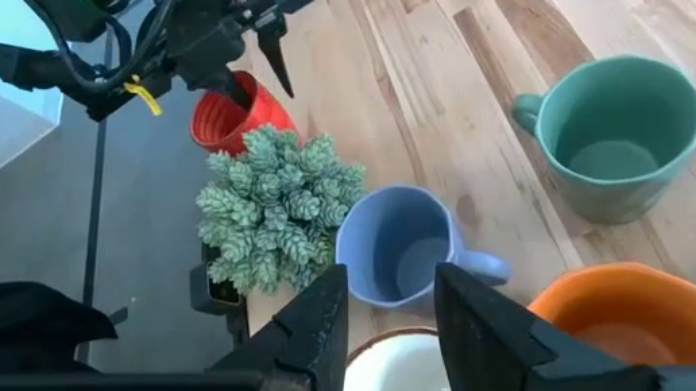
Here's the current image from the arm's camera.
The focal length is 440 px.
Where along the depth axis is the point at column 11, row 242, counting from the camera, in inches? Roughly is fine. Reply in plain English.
The point at column 11, row 242 has a depth from the camera of 98 in.
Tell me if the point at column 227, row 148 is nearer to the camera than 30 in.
Yes
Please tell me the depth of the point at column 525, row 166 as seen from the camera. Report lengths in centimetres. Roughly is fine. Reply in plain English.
The z-distance from the camera to the point at column 525, row 166 is 38 cm.
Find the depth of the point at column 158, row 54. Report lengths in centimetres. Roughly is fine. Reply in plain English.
The camera sees the point at column 158, row 54 at a depth of 38 cm.
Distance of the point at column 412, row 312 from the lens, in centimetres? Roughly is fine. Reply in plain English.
In this image, the depth of the point at column 412, row 312 is roughly 30 cm.
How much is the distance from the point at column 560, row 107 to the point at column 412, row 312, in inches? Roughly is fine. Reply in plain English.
A straight line from the point at column 560, row 107 to the point at column 412, row 312 would be 7 in long.
